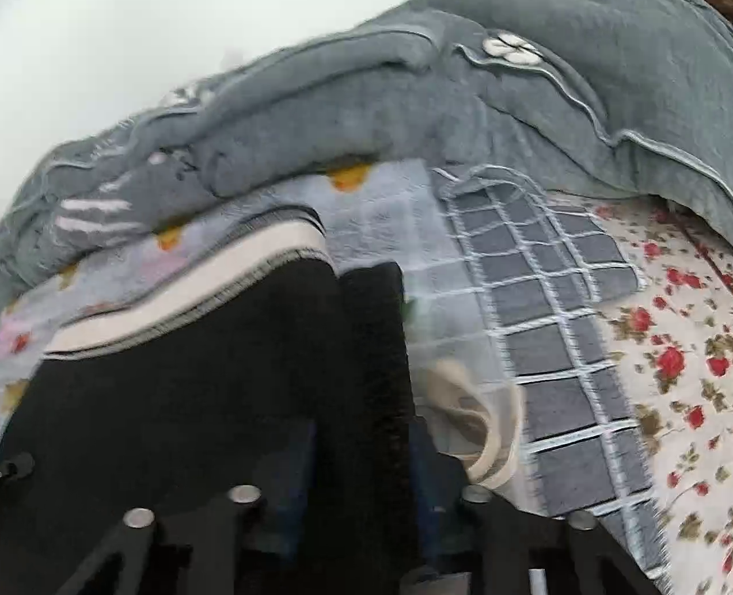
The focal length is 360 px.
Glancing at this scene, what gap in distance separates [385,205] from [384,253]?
0.07 meters

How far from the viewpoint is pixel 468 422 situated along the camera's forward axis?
5.82 inches

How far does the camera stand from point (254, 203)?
39.8 centimetres

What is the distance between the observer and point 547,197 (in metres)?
0.29

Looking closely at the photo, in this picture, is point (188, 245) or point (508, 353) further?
point (188, 245)

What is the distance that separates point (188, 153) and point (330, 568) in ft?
1.36

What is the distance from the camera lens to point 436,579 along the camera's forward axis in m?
0.10

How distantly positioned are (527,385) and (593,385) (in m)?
0.04

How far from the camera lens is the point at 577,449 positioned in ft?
0.43

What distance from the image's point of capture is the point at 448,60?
31.4 cm

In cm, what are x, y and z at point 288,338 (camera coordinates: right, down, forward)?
(-3.3, 1.7, 14.7)

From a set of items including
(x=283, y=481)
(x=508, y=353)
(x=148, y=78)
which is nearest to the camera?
(x=283, y=481)

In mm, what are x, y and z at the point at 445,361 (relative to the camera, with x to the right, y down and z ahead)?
(42, 34, 183)

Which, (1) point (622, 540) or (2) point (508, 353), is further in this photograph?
(2) point (508, 353)

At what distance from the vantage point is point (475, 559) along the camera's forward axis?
0.182 ft

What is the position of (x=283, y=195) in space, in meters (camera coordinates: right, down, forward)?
(-0.095, -0.119, 0.390)

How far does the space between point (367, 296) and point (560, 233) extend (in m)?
0.18

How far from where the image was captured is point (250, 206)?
0.40 metres

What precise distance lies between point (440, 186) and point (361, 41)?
0.17 metres

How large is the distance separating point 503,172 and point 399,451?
0.941ft

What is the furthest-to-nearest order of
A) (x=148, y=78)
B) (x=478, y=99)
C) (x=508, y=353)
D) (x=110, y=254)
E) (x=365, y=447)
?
1. (x=148, y=78)
2. (x=110, y=254)
3. (x=478, y=99)
4. (x=508, y=353)
5. (x=365, y=447)

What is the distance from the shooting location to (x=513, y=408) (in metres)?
0.15
